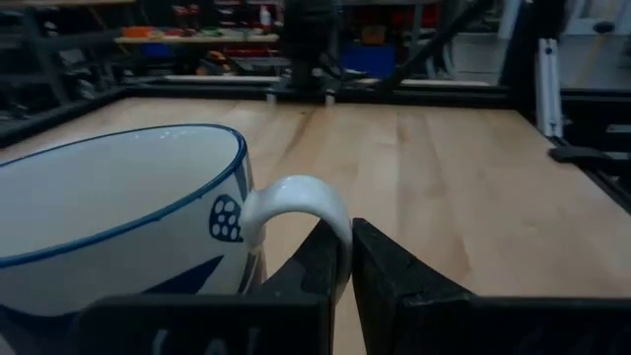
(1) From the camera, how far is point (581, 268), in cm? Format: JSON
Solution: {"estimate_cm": 23.4}
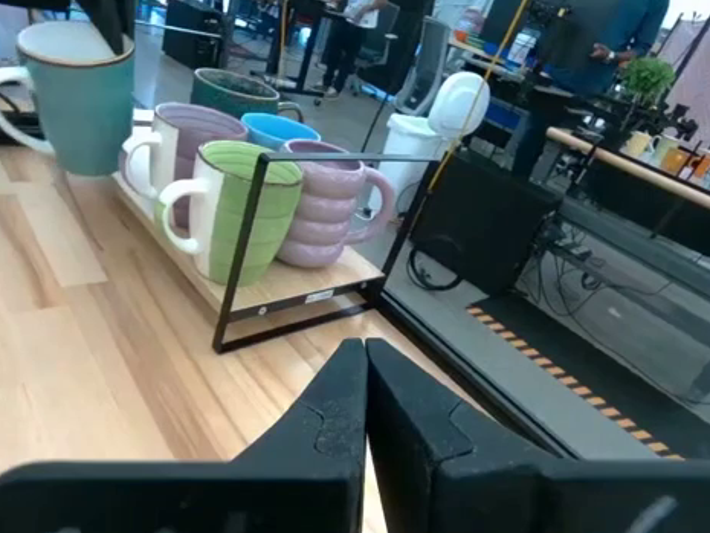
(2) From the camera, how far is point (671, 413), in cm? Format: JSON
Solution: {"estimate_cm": 215.2}
